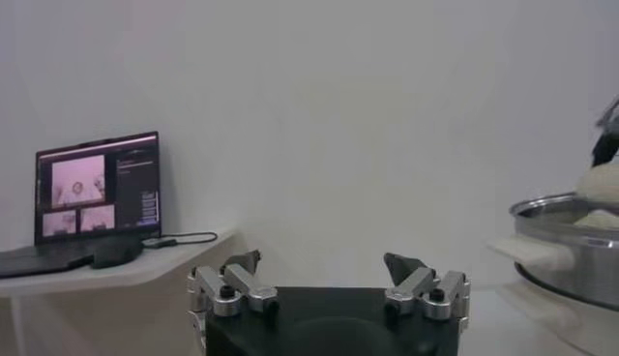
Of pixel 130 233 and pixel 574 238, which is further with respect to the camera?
pixel 130 233

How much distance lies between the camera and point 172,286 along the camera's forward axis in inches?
32.26

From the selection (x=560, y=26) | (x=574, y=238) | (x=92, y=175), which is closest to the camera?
(x=574, y=238)

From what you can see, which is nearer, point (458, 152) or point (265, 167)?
point (458, 152)

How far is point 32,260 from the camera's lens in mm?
579

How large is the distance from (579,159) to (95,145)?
44.82 inches

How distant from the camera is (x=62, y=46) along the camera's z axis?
890mm

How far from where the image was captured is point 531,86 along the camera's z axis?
2.232 ft

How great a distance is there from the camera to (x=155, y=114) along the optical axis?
0.842 meters

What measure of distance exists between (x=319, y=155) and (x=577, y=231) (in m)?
0.532

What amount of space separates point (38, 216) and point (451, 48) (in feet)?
3.659

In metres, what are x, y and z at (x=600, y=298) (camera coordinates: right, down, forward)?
(0.261, 0.103, 0.285)

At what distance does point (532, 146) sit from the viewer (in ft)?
2.230

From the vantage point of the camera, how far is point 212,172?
2.664 ft

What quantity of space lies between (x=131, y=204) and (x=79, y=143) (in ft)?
0.787

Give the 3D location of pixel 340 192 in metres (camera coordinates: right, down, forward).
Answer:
(0.074, 0.023, 0.754)

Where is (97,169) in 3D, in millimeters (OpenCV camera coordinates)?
(-548, -35, 817)

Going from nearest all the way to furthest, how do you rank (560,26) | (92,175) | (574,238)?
1. (574,238)
2. (560,26)
3. (92,175)

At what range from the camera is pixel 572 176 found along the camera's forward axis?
0.662 m

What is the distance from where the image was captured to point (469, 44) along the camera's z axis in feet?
2.311

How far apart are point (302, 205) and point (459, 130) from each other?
397 millimetres

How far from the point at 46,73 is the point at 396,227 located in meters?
1.046

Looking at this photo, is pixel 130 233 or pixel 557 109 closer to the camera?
pixel 557 109
